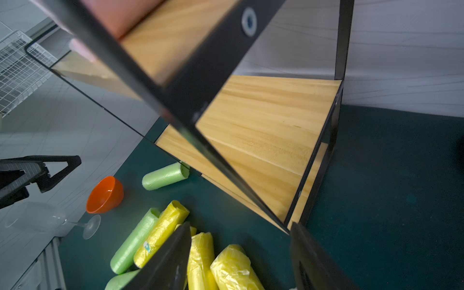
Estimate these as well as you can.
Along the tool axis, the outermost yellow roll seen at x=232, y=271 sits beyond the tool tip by 92mm.
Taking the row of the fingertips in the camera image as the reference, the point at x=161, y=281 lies below it.
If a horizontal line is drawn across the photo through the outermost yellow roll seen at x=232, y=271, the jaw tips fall above it.
